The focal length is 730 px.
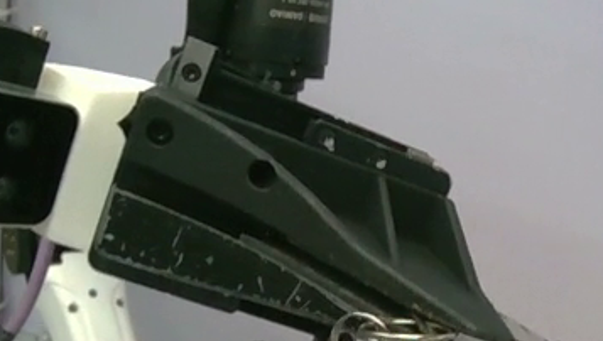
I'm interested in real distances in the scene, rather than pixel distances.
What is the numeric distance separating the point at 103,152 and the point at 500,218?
0.531 m

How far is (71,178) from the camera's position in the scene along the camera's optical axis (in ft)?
0.779

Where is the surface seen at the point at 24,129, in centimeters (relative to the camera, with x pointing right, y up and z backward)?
(-8.1, 1.1, -22.2)

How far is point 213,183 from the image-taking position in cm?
20.7

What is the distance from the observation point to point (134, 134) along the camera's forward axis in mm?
212

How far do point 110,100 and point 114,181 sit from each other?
0.029 meters

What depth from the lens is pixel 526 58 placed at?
64.1 centimetres

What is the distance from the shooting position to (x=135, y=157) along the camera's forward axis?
0.212m

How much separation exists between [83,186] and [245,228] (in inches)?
2.38

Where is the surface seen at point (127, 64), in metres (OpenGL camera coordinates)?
(-0.156, 0.093, -0.687)

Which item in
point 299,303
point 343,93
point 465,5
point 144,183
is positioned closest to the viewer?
point 299,303

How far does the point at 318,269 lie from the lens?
19.4cm

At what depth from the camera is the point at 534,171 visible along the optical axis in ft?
2.223

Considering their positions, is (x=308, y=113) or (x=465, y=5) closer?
(x=308, y=113)

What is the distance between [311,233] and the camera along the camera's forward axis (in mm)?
192

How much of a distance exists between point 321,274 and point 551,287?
0.590 metres

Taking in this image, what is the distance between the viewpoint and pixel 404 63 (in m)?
0.656

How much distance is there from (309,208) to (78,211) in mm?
85

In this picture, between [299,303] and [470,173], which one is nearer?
[299,303]

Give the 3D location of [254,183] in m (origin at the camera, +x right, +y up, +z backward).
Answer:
(-0.013, -0.004, -0.208)

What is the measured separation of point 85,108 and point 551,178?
0.535 meters

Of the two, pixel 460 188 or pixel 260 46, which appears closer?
pixel 260 46

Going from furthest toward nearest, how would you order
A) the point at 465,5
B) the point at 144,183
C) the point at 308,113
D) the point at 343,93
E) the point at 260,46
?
the point at 343,93
the point at 465,5
the point at 260,46
the point at 308,113
the point at 144,183
